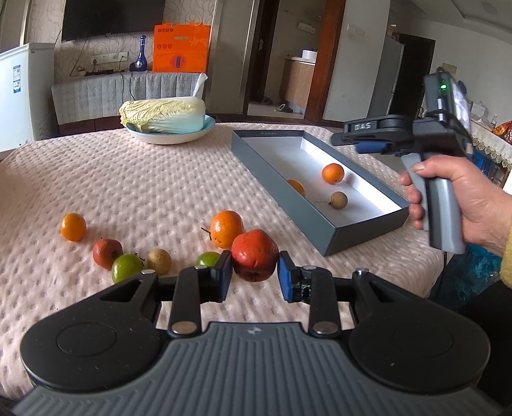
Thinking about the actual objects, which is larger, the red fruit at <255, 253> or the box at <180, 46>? box
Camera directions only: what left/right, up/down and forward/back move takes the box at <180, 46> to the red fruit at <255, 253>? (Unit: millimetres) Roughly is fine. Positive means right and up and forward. (531, -1121, -1243)
